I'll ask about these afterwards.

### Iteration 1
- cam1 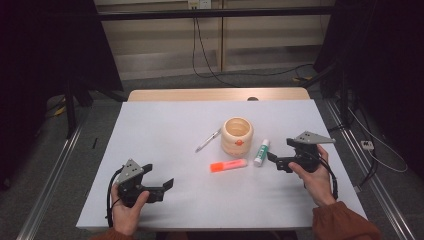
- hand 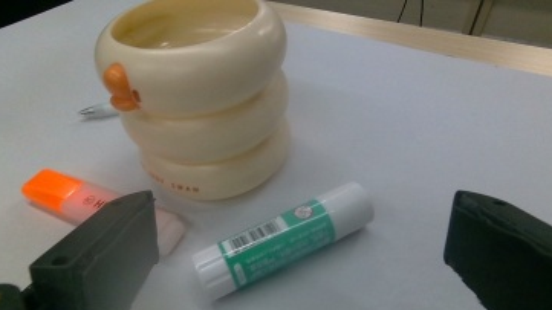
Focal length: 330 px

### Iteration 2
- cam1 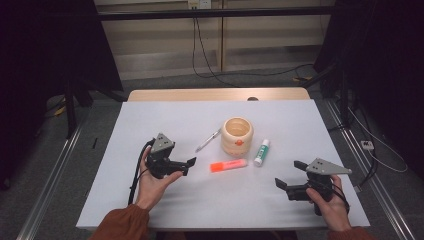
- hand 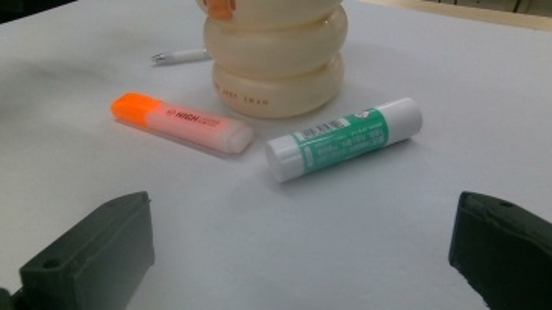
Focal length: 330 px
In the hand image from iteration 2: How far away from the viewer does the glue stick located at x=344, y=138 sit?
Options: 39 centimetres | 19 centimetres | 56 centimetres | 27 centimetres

19 centimetres


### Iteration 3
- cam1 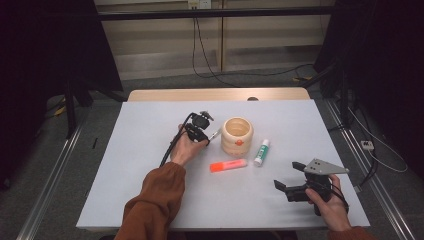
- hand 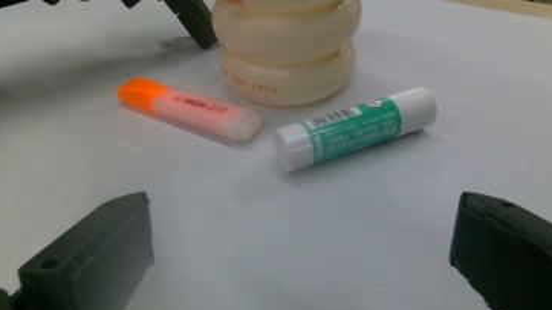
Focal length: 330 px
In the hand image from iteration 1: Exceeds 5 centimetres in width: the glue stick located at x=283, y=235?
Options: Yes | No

No

